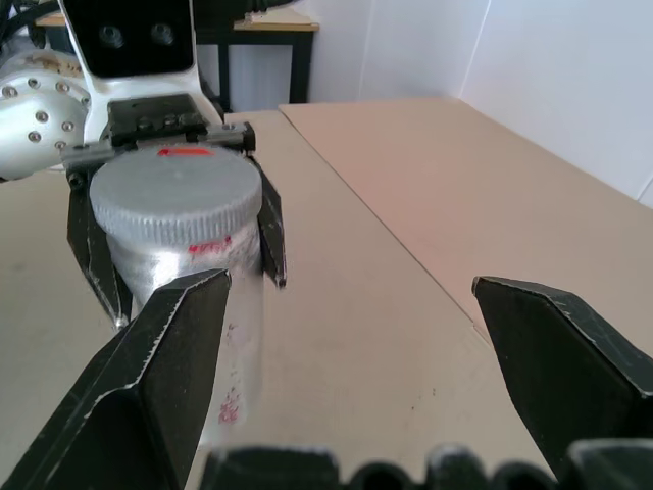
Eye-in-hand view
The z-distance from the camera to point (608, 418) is 6.2 cm.
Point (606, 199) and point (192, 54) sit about 66.3 cm from each other.
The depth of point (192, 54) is 16.3 cm.
